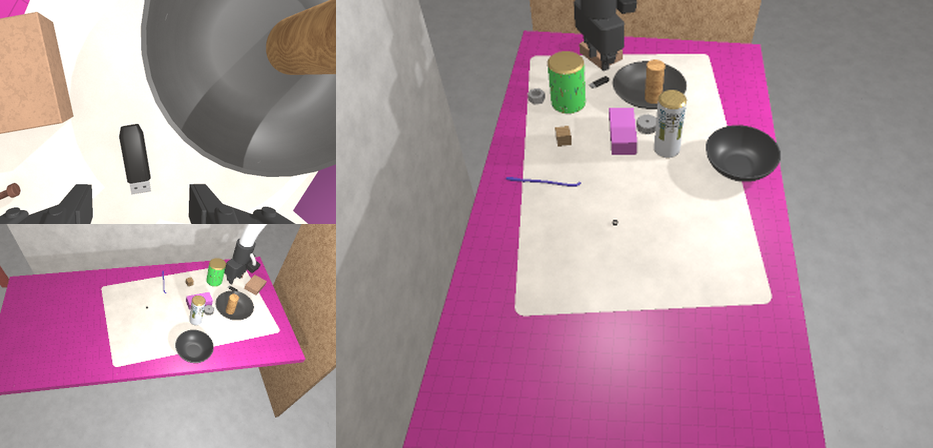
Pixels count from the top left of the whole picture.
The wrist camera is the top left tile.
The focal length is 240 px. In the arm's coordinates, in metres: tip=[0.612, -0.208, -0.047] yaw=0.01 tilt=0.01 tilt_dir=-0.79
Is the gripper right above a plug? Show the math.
Plug: at (135, 158)
Spot straight below the gripper: (140, 163)
Error right in the image: about -0.003 m
Error up in the image: about 0.003 m
Image right, in the arm's axes = (cos(yaw), sin(yaw)) = (cos(0.01), sin(0.01)) = (1.000, 0.010)
Image up, in the arm's axes = (-sin(yaw), cos(yaw)) = (-0.010, 1.000)
Move = error right * image right + error up * image up = -0.003 * (1.000, 0.010) + 0.003 * (-0.010, 1.000) = (-0.003, 0.003) m
Target = tip + move = (0.612, -0.208) + (-0.003, 0.003) = (0.609, -0.205) m
Length of the move = sqrt((-0.003)^2 + 0.003^2) = 0.004 m
Lined up (within 0.02 m)? 0.004 < 0.02, so yes
